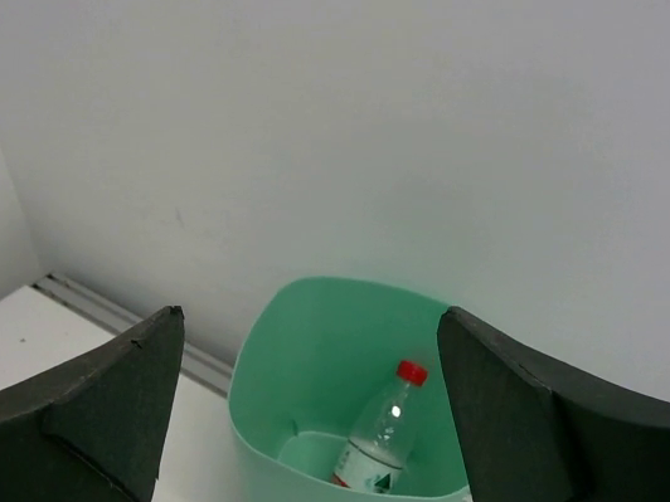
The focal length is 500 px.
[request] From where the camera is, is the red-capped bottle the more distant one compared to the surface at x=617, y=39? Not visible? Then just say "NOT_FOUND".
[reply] Yes
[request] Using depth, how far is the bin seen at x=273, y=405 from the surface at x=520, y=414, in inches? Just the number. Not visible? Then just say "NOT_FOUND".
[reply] 19.7
